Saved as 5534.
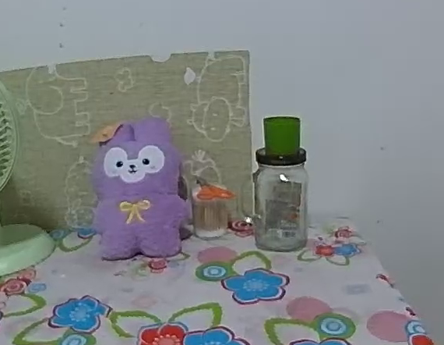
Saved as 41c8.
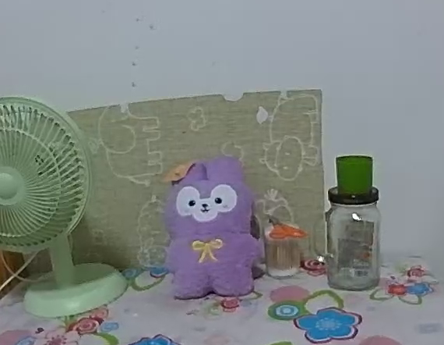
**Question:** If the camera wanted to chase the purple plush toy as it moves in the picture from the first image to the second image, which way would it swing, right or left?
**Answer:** right

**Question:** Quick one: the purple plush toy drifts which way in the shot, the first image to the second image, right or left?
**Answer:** right

